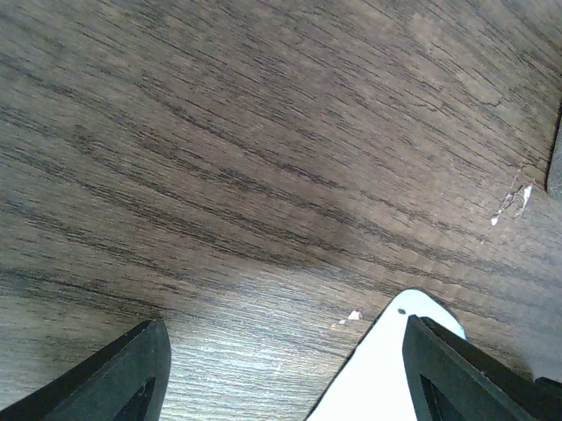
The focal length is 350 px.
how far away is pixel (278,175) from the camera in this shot The range from the camera to pixel (278,175) is 99 mm.
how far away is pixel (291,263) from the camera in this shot The range from the camera to pixel (291,263) is 107 mm.
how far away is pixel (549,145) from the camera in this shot The range from the camera to pixel (549,145) is 134 mm.
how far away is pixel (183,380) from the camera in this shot The range from the camera to pixel (183,380) is 103 mm.
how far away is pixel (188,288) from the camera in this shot The range from the camera to pixel (188,288) is 97 mm.
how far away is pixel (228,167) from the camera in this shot The range from the camera to pixel (228,167) is 93 mm.
